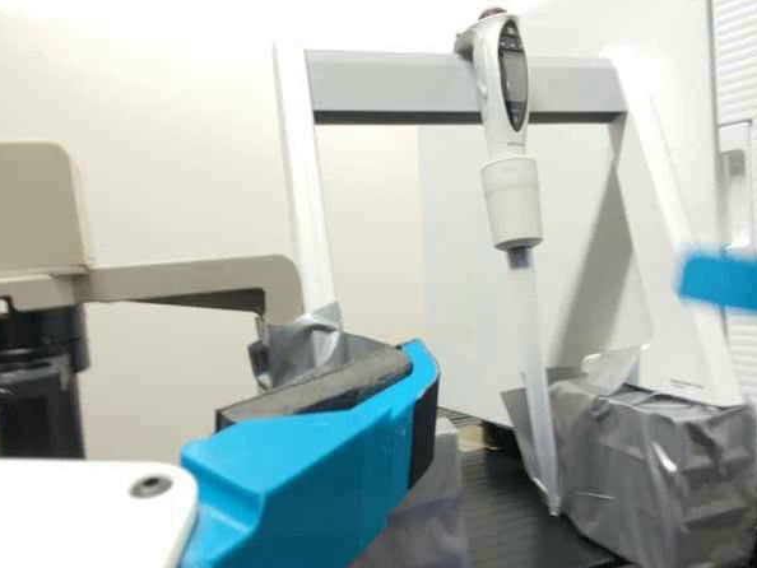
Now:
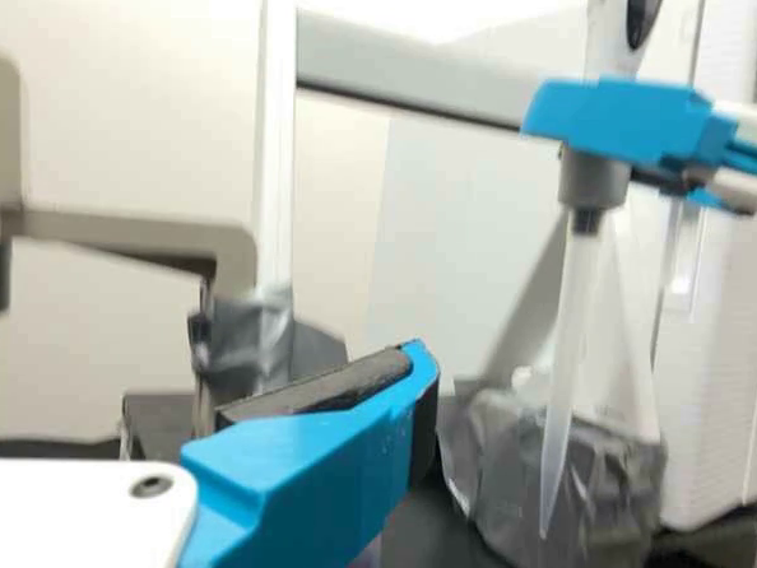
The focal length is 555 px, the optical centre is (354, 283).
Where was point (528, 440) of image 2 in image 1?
[605, 422]
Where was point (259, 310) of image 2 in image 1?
[310, 333]
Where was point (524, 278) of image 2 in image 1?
[576, 260]
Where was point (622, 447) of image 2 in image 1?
[704, 414]
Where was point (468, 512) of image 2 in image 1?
[558, 505]
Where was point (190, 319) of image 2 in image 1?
[250, 347]
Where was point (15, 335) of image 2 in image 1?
[108, 395]
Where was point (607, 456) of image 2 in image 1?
[688, 425]
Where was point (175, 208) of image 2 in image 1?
[232, 253]
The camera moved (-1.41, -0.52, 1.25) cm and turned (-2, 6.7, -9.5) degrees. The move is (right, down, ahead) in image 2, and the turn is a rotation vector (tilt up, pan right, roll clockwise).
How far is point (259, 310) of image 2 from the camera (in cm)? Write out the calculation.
In image 1: (310, 333)
Lens distortion: small
With the camera's turn undone = (310, 333) rotated by (2, -6.7, 9.5) degrees = (238, 301)
Parallax in x = 238 - 259 = -21 px
Pixels from centre = 238 - 354 = -116 px
Depth = (focal length · move right - pixels from centre · move ahead) / parallax = (555 · (-1.41) - (-116) · 1.25) / (-21) = (-782.55 - (-145)) / (-21) = -637.55 / (-21) = 30.4 cm
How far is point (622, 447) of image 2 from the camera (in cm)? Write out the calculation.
In image 1: (704, 414)
Lens distortion: small
With the camera's turn undone = (704, 414) rotated by (2, -6.7, 9.5) degrees = (594, 433)
Parallax in x = 594 - 622 = -28 px
Pixels from centre = 594 - 354 = 240 px
Depth = (focal length · move right - pixels from centre · move ahead) / parallax = (555 · (-1.41) - 240 · 1.25) / (-28) = (-782.55 - 300) / (-28) = -1082.55 / (-28) = 38.7 cm
